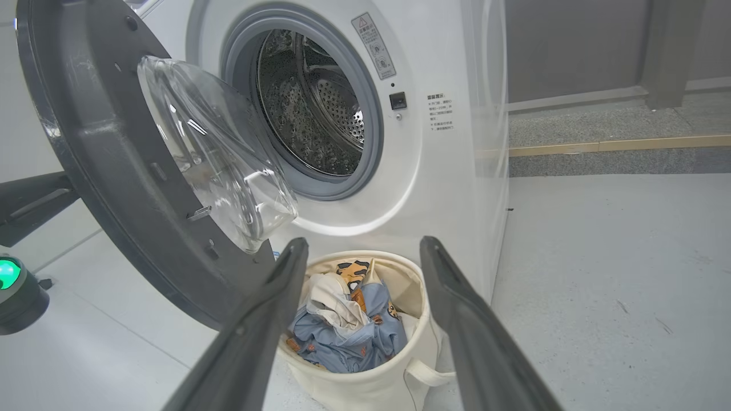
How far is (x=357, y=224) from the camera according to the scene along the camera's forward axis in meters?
0.595

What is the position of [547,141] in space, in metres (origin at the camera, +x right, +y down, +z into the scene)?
(0.621, -0.213, 0.931)

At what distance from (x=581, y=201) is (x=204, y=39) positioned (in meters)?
1.039

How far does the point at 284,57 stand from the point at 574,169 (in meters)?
0.967

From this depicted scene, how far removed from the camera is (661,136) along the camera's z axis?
2.548ft

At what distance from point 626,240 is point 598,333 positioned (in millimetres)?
295

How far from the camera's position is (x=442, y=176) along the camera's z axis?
0.419 m

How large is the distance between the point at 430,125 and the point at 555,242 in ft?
1.883

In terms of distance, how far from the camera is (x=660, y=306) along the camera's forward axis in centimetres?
51.5

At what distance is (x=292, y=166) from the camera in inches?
25.32

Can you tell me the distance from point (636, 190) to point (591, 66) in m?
0.501

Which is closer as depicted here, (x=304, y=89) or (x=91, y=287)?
(x=304, y=89)

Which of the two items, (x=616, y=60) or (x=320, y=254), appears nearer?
(x=320, y=254)

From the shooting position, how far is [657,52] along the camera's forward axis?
33.04 inches

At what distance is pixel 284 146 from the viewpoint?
0.652 metres

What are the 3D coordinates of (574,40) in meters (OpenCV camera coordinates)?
(0.757, -0.584, 0.965)

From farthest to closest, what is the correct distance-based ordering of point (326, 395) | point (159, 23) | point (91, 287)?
point (91, 287), point (159, 23), point (326, 395)

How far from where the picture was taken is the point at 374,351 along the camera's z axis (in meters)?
0.471

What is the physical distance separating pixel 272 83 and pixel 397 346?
2.032 feet

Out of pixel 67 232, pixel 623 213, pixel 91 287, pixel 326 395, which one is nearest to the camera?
pixel 326 395

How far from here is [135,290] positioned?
1121 mm

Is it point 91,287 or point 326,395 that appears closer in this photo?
point 326,395

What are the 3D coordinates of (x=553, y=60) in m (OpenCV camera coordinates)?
(0.712, -0.540, 1.022)
